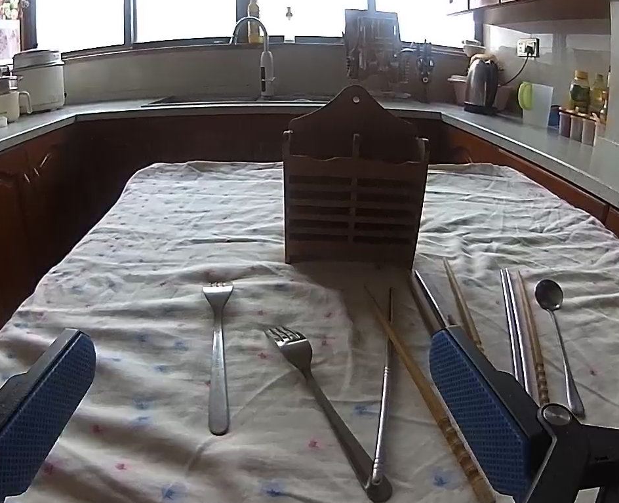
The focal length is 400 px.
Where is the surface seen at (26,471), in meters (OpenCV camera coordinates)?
(-0.057, 0.049, 0.061)

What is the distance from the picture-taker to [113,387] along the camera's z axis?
0.249 meters

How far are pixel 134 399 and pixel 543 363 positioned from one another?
1.034 ft

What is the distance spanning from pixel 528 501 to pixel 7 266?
131.3 cm

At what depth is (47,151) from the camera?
1159 millimetres

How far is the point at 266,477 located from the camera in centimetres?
20.2

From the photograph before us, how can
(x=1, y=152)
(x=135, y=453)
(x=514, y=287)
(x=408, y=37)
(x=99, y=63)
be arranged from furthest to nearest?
(x=408, y=37), (x=99, y=63), (x=1, y=152), (x=514, y=287), (x=135, y=453)

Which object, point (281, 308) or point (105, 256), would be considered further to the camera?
point (105, 256)

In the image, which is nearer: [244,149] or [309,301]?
[309,301]

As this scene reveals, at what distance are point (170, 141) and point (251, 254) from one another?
3.695 ft

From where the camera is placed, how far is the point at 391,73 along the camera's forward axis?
170.1 cm

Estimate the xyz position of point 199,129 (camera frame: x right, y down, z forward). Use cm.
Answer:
(-39.6, -44.2, 138.7)

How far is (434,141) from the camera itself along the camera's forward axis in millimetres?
1439

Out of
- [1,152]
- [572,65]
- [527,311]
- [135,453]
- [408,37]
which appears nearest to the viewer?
[135,453]

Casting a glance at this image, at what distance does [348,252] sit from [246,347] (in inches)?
6.73

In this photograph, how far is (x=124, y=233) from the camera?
1.573ft

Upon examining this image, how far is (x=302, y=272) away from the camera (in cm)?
41.6

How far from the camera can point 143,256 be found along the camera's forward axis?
0.428 metres

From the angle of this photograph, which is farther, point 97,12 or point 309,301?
point 97,12

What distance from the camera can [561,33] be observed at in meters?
1.266

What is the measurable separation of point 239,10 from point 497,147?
1.547 metres

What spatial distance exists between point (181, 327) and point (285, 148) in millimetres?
193

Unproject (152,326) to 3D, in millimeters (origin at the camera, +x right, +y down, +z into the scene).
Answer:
(-130, 65, 320)
